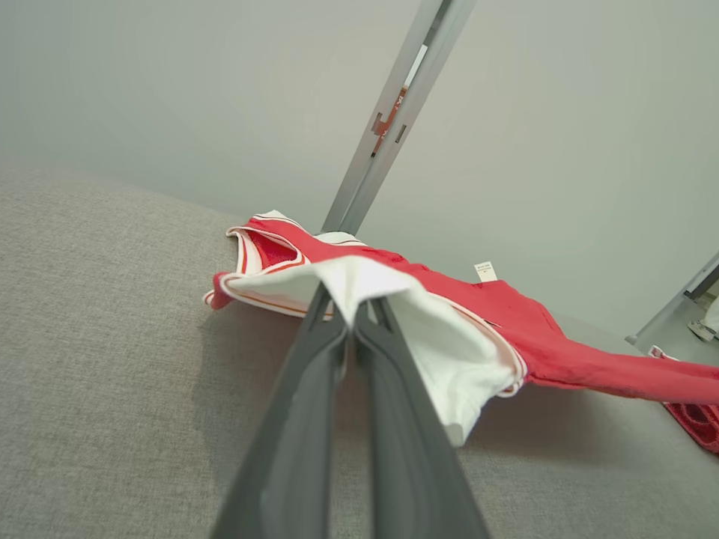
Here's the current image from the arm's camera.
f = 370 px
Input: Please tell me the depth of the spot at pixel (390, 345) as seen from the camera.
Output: Measured from the camera, the spot at pixel (390, 345) is 3.0 inches away.
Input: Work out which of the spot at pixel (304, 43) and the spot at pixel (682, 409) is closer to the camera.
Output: From the camera's viewpoint, the closer of the spot at pixel (304, 43) and the spot at pixel (682, 409) is the spot at pixel (682, 409).
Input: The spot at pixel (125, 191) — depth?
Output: The spot at pixel (125, 191) is at a depth of 13.9 inches.
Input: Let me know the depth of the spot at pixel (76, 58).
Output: In camera coordinates, the spot at pixel (76, 58) has a depth of 20.2 inches.
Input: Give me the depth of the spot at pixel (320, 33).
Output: In this image, the depth of the spot at pixel (320, 33) is roughly 21.9 inches.
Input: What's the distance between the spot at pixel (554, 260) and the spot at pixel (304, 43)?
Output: A straight line from the spot at pixel (554, 260) to the spot at pixel (304, 43) would be 29.4 inches long.
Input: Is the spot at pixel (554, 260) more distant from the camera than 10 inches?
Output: yes
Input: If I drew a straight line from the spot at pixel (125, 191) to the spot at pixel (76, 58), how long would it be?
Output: In the real scene, the spot at pixel (125, 191) and the spot at pixel (76, 58) are separated by 14.0 inches, point to point.
